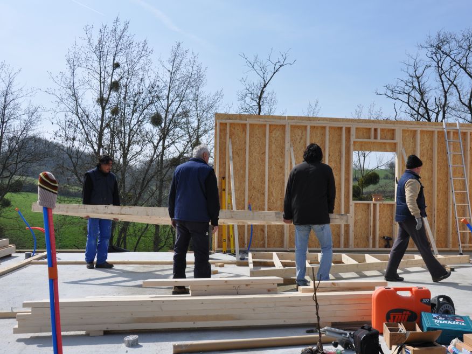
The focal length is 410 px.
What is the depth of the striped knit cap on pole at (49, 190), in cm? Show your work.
Opposite edges: (49, 171), (46, 208)
Real size ≈ 16.8 cm
Size in the image = √((49 - 46)² + (208 - 171)²) = 37 px
Depth = focal length · real size / size in the image = 410 · 16.8 / 37 = 186.2 cm
